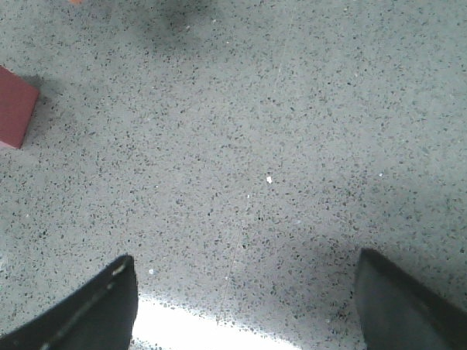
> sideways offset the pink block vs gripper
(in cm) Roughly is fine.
left: 21
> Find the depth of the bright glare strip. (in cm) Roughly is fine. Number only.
28
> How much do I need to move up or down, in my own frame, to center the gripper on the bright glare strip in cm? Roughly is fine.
down: 13
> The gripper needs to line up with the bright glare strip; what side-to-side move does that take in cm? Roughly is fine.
left: 5
